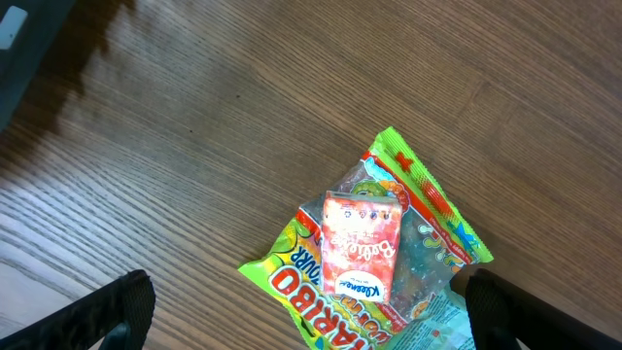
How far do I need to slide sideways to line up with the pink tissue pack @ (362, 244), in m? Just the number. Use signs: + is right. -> +0.034
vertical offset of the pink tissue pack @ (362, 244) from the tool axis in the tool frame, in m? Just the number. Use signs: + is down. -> +0.062
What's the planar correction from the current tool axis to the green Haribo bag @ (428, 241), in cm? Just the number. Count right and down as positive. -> +8.8, +7.7
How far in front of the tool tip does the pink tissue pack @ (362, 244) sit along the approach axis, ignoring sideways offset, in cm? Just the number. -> 9.8
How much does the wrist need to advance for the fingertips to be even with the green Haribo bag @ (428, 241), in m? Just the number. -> 0.120
